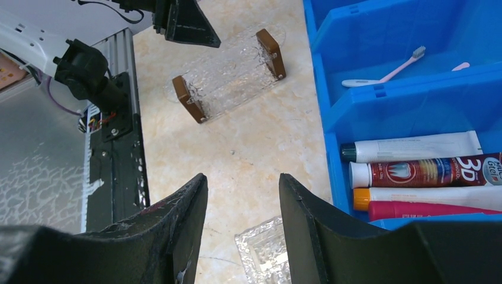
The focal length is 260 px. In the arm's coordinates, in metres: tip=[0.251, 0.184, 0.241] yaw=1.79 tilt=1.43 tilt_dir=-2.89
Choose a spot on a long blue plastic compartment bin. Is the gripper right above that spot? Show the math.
Long blue plastic compartment bin: pixel (366, 34)
Where the gripper would land: (291, 247)
Offset right in the picture ≈ 0.148 m
Offset up in the picture ≈ 0.278 m
Picture right, in the arm's axes = (cos(yaw), sin(yaw)) = (cos(1.79), sin(1.79)) = (-0.217, 0.976)
Picture up, in the arm's axes = (-sin(yaw), cos(yaw)) = (-0.976, -0.217)
Move = offset right × picture right + offset up × picture up = 0.148 × (-0.217, 0.976) + 0.278 × (-0.976, -0.217) = (-0.303, 0.084) m
New position = tip + move = (0.251, 0.184) + (-0.303, 0.084) = (-0.052, 0.268) m
Distance to move = √((-0.303)² + 0.084²) = 0.314 m
Lined up (within 0.02 m)? 0.314 ≥ 0.02, so no
